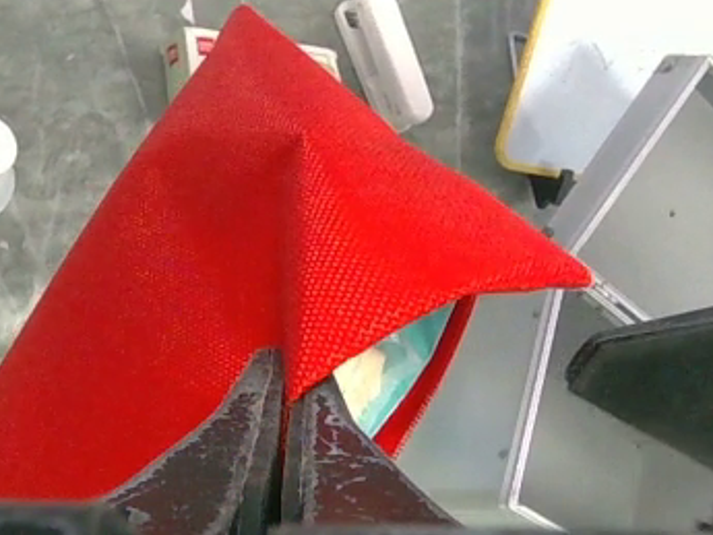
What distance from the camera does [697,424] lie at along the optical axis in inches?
7.11

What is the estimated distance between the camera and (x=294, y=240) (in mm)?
142

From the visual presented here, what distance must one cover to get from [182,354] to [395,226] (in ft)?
0.17

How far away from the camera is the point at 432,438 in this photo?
1.724 feet

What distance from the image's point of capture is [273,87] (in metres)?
0.19

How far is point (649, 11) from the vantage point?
26.47 inches

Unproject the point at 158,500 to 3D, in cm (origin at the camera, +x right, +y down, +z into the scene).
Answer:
(-2.0, 2.4, 8.2)

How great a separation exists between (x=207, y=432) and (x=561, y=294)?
0.43 m

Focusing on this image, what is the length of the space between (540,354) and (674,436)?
313 mm

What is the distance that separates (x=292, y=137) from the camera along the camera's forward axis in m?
0.17

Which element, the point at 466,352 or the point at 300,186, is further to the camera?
the point at 466,352

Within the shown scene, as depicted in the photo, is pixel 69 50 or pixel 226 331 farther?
pixel 69 50

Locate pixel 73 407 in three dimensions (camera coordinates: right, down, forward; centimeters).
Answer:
(-6.2, 3.1, 17.4)

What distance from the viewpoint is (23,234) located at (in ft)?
1.42

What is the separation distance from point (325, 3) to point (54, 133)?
0.794 ft

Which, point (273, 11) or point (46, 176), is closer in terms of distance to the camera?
point (46, 176)

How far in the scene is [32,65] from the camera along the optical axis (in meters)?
0.46

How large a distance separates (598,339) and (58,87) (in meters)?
0.38

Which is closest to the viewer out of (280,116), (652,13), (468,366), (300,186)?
(300,186)

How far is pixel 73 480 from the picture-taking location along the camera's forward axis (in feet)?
0.55

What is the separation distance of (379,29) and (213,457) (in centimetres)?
51.9

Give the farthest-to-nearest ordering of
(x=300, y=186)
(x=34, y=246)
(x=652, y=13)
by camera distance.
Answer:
1. (x=652, y=13)
2. (x=34, y=246)
3. (x=300, y=186)

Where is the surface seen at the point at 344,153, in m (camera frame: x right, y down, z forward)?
(-0.003, -0.023, 0.161)
